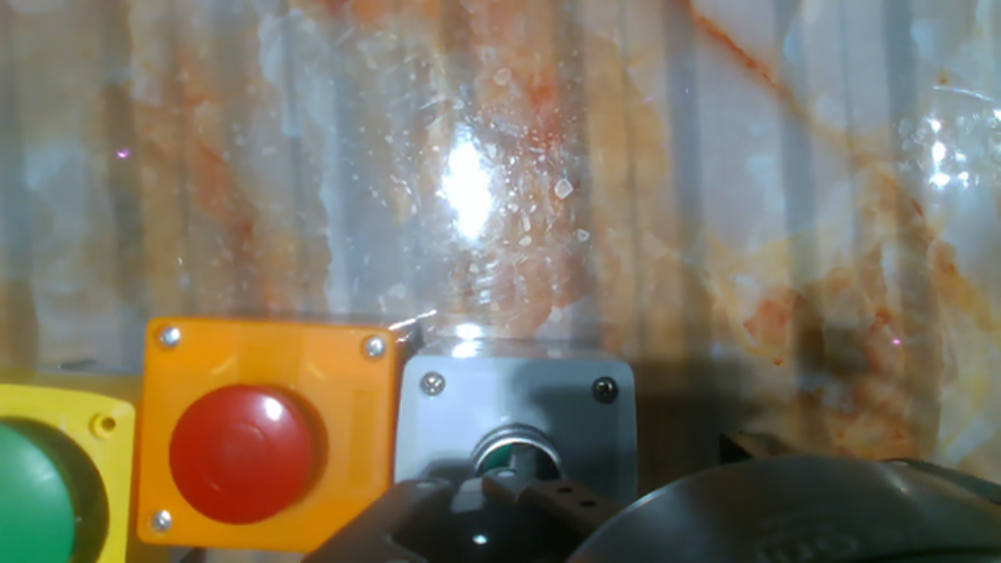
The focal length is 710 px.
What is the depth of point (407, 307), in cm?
28.9
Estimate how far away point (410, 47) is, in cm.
28.7
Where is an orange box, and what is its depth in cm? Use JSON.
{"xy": [269, 416], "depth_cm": 20.6}
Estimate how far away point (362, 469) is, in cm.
22.2
